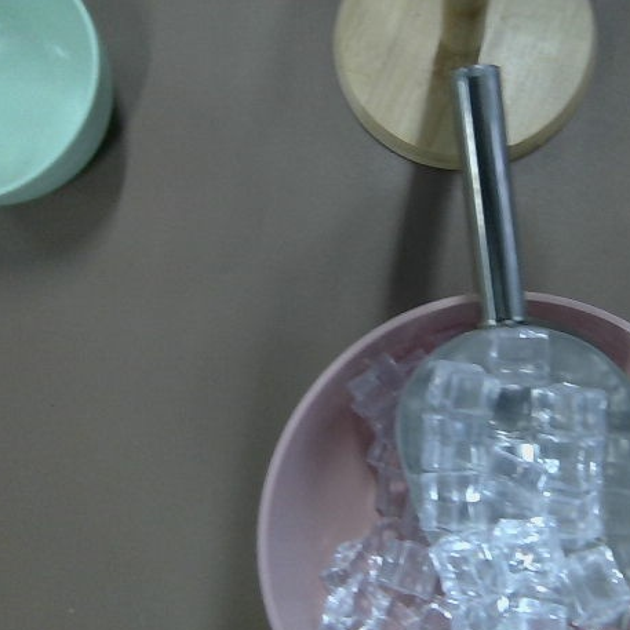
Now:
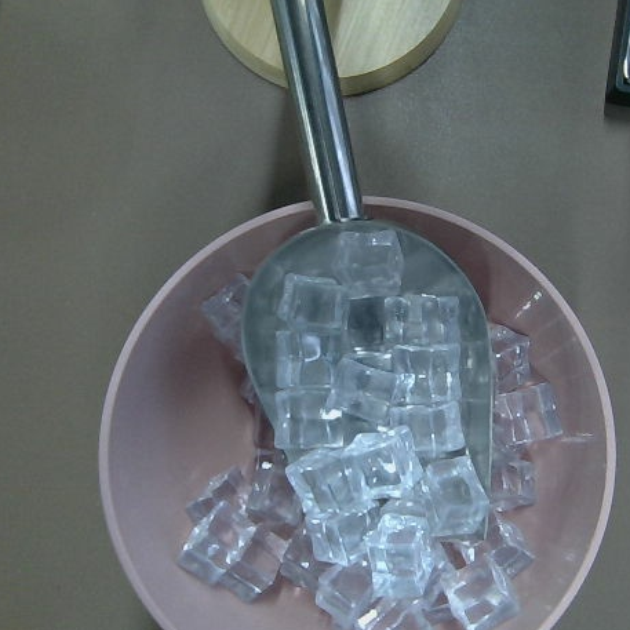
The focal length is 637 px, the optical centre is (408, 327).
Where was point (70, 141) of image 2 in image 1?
[208, 206]
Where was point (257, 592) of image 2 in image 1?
out of view
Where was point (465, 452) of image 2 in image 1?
[605, 541]
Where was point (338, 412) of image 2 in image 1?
[480, 495]
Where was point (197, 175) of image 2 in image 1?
[327, 243]
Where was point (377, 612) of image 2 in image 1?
out of view
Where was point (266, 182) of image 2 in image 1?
[393, 256]
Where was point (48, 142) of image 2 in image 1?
[187, 207]
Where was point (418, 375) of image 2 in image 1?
[561, 463]
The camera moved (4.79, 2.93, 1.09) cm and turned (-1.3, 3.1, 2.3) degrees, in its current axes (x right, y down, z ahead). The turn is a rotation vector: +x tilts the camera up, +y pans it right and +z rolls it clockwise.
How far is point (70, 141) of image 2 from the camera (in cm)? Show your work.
Match in image 1: (208, 206)
Lens distortion: small
Without the rotation = (208, 206) rotated by (1.3, -3.1, -2.3) degrees = (163, 198)
Shift in x = 163 - 70 = 93 px
Pixels from centre = 163 - 408 = -245 px
Depth = (focal length × move right - pixels from centre × move ahead) / shift = (637 × 4.79 - (-245) × 1.09) / 93 = (3051.23 - (-267.05)) / 93 = 3318.28 / 93 = 35.7 cm
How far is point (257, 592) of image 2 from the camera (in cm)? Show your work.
Match in image 1: out of view, so can't triangulate
Estimated depth ≈ 28.2 cm
